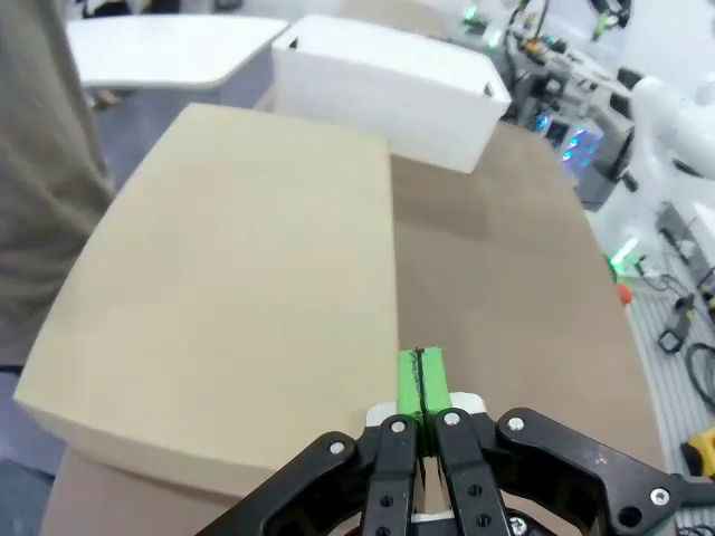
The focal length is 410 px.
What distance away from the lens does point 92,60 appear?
0.73m

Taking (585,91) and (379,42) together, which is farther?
(585,91)

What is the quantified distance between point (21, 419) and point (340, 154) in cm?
140.0

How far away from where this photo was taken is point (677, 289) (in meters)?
0.76

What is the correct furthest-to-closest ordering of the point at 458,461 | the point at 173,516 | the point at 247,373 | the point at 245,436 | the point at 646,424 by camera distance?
the point at 646,424, the point at 173,516, the point at 247,373, the point at 245,436, the point at 458,461

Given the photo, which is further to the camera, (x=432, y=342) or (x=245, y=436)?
(x=432, y=342)

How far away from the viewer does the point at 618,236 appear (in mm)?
720

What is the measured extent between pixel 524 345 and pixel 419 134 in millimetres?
345

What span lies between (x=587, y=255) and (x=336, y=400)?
0.51m

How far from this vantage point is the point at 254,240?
0.894 ft

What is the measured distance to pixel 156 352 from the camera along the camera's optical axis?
7.95 inches

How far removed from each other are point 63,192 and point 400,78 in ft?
1.59

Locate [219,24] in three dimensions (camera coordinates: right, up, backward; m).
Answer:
(-0.409, 0.732, -0.980)

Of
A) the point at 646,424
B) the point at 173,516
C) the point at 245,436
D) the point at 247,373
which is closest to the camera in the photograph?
the point at 245,436

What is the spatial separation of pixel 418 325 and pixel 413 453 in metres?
0.32

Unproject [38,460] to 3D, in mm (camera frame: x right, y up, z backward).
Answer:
(-1018, -590, -894)

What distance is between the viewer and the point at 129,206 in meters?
0.27

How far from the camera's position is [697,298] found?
2.522 ft

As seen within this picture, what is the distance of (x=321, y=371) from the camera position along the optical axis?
0.713ft

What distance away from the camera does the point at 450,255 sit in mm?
487

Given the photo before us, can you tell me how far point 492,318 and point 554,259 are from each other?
17.6cm

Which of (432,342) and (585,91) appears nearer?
(432,342)

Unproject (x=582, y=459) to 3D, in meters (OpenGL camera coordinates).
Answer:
(0.053, -0.044, -0.079)
